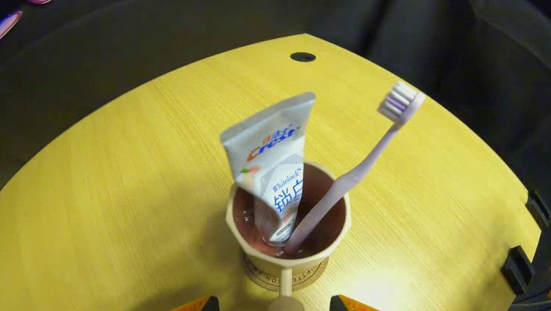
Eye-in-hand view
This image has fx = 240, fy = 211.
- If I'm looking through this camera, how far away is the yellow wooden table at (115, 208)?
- About 24.6 centimetres.
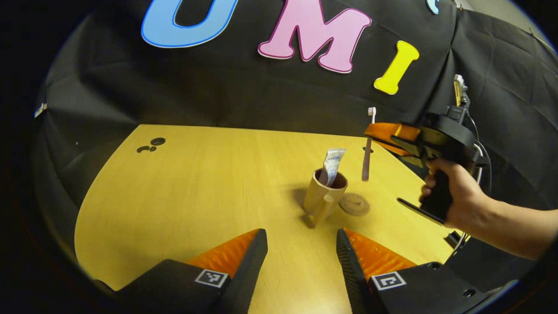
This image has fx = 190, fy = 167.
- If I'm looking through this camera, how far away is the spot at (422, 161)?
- About 21.7 centimetres.
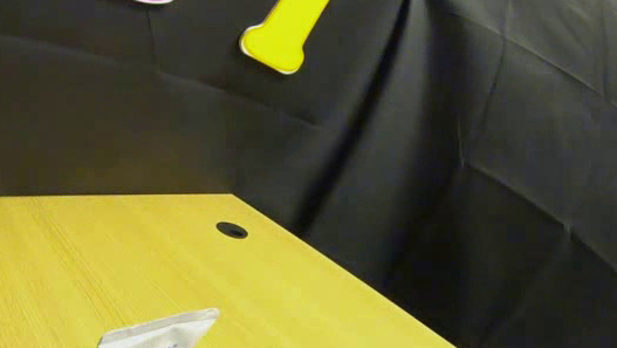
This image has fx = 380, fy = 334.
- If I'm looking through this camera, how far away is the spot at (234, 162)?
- About 64.0 centimetres.
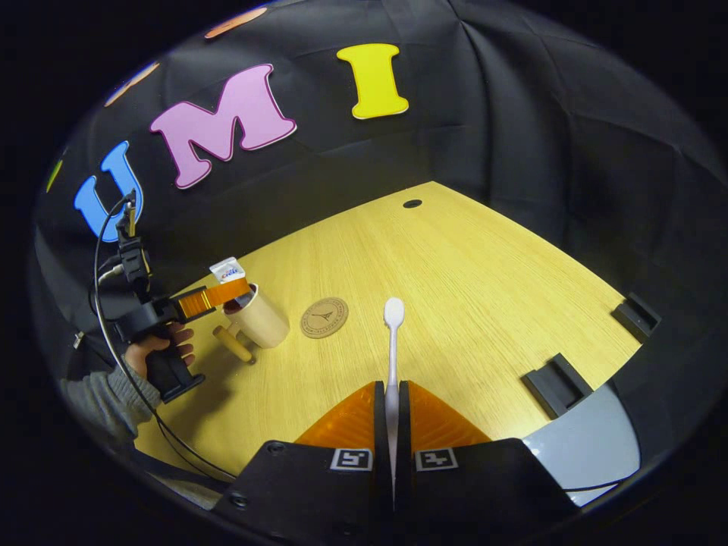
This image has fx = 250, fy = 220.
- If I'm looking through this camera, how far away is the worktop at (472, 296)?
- About 32.7 centimetres.
